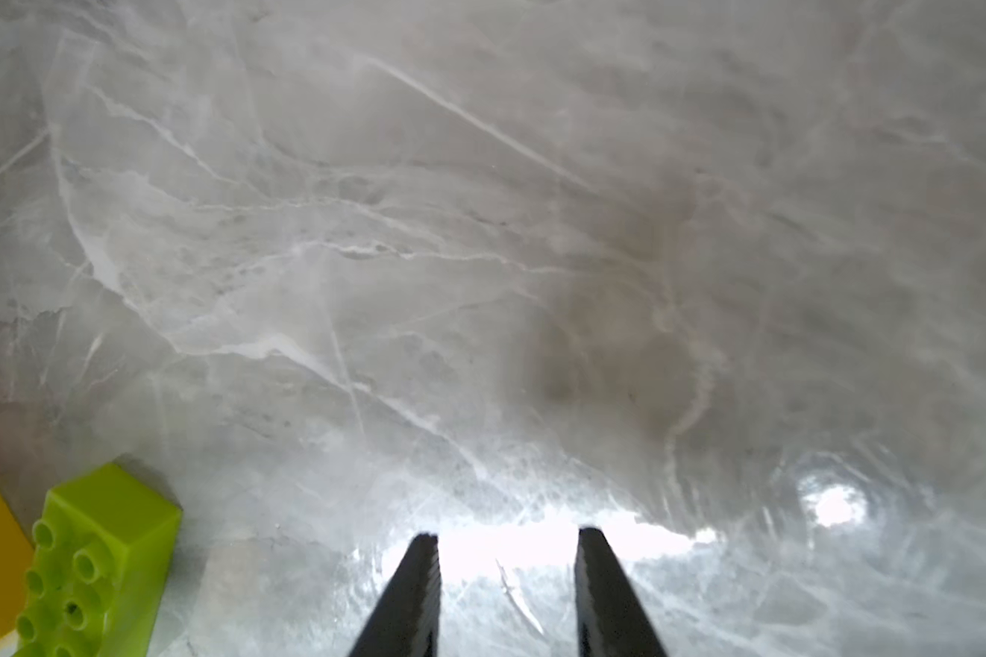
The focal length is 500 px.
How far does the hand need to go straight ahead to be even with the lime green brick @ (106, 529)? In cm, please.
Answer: Roughly 3.5 cm.
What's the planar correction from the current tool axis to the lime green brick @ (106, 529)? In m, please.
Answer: Move the gripper 0.112 m left and 0.037 m down.
